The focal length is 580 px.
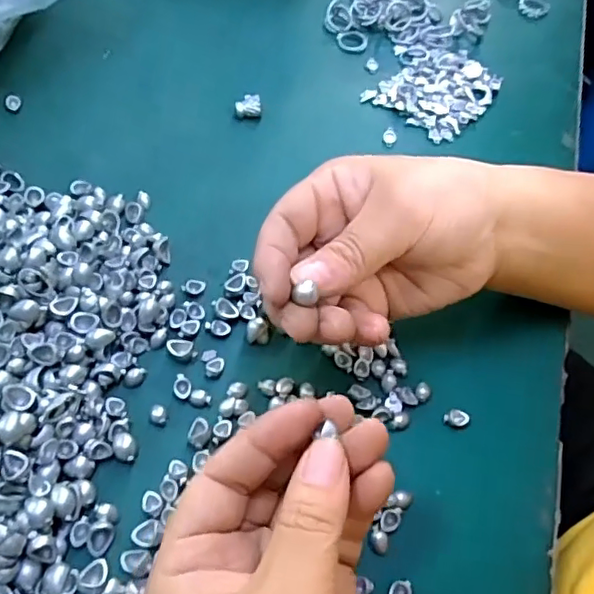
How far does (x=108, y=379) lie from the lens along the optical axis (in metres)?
0.253

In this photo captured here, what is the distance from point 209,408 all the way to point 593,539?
195 millimetres

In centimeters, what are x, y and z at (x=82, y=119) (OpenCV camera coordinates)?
(-12.9, -10.7, 34.6)

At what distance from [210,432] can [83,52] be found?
0.906 ft

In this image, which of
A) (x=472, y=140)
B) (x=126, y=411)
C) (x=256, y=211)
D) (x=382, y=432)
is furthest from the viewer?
(x=472, y=140)

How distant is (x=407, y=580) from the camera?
0.227 meters

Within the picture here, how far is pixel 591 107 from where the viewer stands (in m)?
0.965

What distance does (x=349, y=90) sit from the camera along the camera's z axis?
0.390m

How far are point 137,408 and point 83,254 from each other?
0.269ft

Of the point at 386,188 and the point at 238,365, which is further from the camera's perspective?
the point at 238,365

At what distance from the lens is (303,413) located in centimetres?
19.2

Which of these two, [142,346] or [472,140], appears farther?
[472,140]

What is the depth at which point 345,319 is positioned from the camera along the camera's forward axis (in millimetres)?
217

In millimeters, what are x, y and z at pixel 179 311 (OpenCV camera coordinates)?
(-57, 7, 278)

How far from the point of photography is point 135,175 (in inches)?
12.83

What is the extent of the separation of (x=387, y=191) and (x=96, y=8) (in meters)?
0.294

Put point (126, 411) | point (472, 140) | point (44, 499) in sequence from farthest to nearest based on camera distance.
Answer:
point (472, 140), point (126, 411), point (44, 499)

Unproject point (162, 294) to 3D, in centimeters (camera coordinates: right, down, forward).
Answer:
(-6.6, -0.1, 28.3)

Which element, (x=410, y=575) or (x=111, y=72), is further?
(x=111, y=72)

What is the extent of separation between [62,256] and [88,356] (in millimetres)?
52

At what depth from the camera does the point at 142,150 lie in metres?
0.341

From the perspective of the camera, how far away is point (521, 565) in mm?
235

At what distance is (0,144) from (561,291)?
1.013 feet
